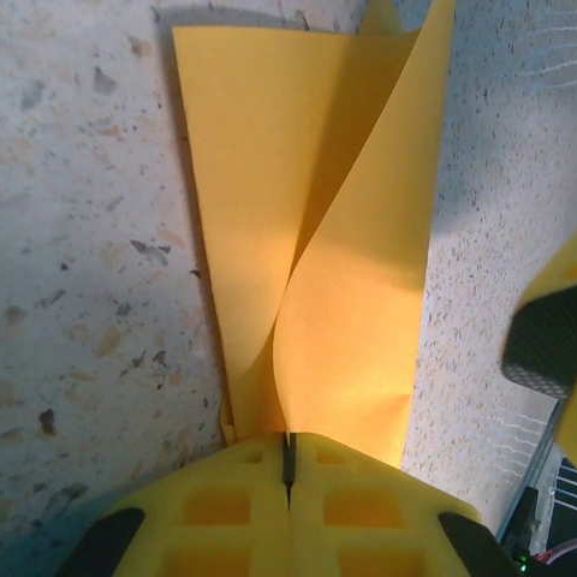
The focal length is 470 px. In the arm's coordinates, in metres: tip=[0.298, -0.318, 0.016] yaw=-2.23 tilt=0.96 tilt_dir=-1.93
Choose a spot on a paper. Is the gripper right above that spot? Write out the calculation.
Paper: pixel (314, 126)
Spot straight below the gripper: (265, 449)
Error right in the image ≈ 0.009 m
Error up in the image ≈ 0.064 m
Image right, in the arm's axes = (cos(yaw), sin(yaw)) = (cos(-2.23), sin(-2.23)) = (-0.612, -0.790)
Image up, in the arm's axes = (-sin(yaw), cos(yaw)) = (0.790, -0.612)
Move = error right * image right + error up * image up = 0.009 * (-0.612, -0.790) + 0.064 * (0.790, -0.612) = (0.045, -0.046) m
Target = tip + move = (0.298, -0.318) + (0.045, -0.046) = (0.343, -0.364) m
Distance to move = sqrt(0.045^2 + (-0.046)^2) = 0.064 m
Lined up (within 0.02 m)? 0.064 >= 0.02, so no
